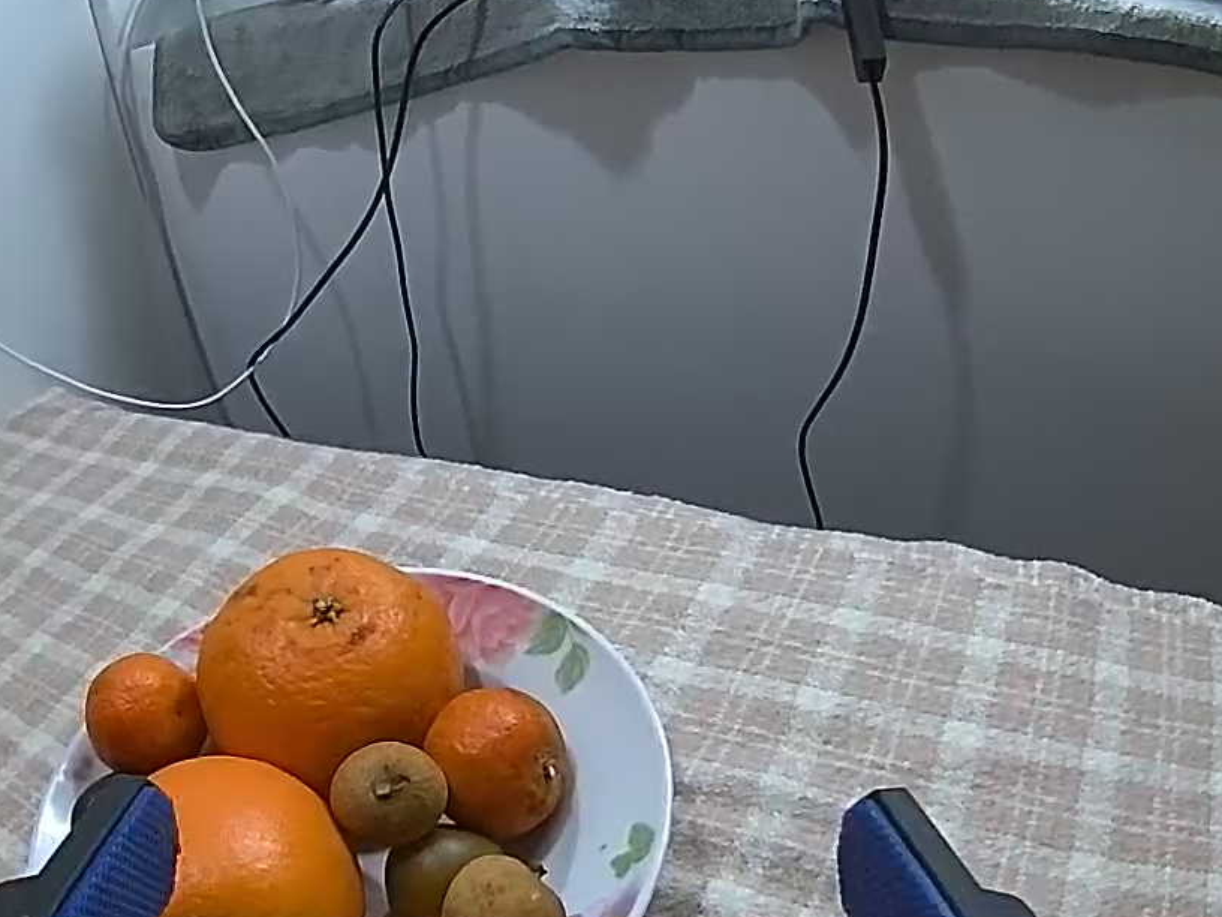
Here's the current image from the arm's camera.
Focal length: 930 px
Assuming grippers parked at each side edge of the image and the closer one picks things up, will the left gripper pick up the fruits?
yes
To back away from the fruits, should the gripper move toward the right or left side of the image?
right
